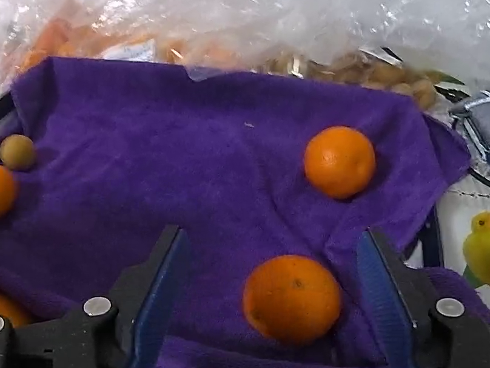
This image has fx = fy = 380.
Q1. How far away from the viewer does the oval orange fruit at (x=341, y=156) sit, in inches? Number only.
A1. 8.2

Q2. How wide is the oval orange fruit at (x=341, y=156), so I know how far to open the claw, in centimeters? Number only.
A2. 4.2

